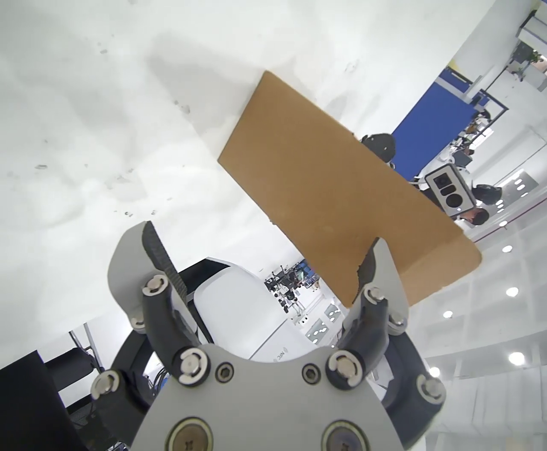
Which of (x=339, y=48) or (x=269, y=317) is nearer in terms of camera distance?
(x=339, y=48)

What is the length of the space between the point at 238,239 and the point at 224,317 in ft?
0.641

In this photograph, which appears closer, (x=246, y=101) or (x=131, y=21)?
(x=131, y=21)

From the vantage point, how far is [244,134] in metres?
0.161

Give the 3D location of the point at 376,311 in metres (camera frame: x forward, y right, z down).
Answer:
(0.078, 0.043, 0.031)

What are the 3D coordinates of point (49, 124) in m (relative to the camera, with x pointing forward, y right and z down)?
(0.084, -0.099, -0.048)

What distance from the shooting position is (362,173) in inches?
4.74

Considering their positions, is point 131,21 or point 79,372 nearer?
point 131,21

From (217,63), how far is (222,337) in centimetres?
44.0

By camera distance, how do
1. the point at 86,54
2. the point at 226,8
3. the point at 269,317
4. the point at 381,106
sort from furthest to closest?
the point at 269,317 > the point at 381,106 > the point at 226,8 > the point at 86,54

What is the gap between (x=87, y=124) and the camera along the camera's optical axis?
96 mm

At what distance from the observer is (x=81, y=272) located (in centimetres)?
16.6

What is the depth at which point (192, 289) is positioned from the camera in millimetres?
510

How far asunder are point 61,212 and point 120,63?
0.304 feet

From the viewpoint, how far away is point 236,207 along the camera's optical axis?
10.77 inches

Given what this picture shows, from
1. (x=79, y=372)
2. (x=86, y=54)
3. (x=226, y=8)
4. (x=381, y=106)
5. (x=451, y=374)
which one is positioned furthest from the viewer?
(x=451, y=374)

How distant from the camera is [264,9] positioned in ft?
0.354

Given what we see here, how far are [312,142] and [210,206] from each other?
0.452 feet

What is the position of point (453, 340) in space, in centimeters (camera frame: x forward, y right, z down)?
(487.2, 479.5, 280.0)

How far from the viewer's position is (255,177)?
16.3 centimetres

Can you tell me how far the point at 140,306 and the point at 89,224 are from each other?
0.329 ft

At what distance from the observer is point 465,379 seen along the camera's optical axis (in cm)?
407.4

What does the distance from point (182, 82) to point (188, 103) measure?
13mm
